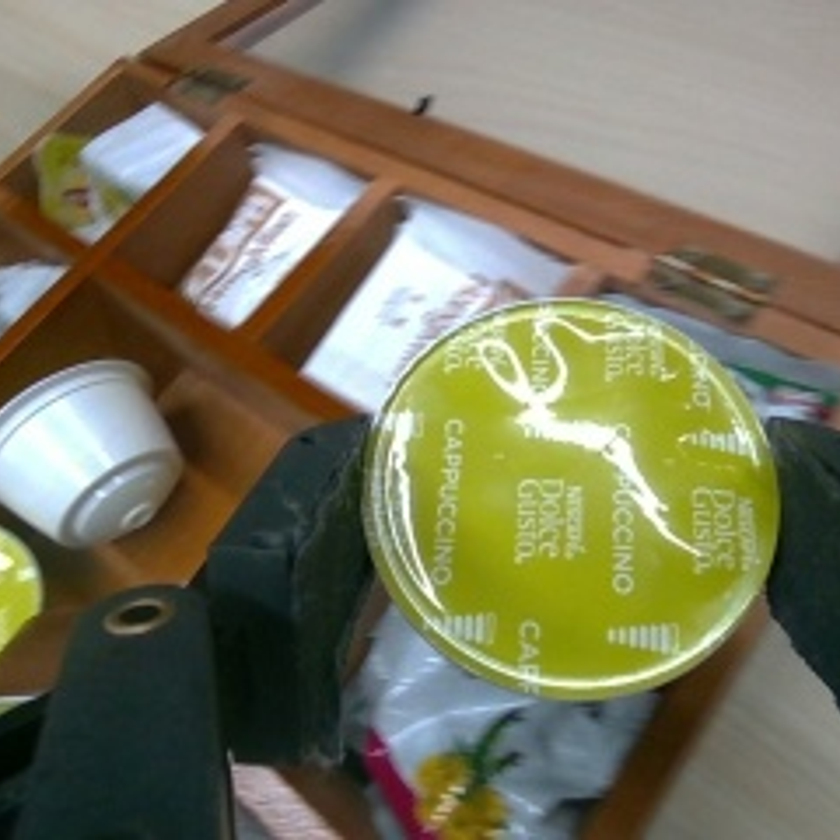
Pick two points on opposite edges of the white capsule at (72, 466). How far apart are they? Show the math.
Physical span ≈ 4.5 cm
Endpoints: (32, 385), (110, 541)
Apparent span = √((110 - 32)² + (541 - 385)²) = 174 px
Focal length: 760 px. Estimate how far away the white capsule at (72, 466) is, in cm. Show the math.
Depth = focal length · physical span / apparent span = 760 · 4.5 / 174 = 19.7 cm
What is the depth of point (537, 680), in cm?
7.9
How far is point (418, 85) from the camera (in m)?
0.292
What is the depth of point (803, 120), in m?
0.244
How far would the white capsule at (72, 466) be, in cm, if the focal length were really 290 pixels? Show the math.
Depth = focal length · physical span / apparent span = 290 · 4.5 / 174 = 7.5 cm
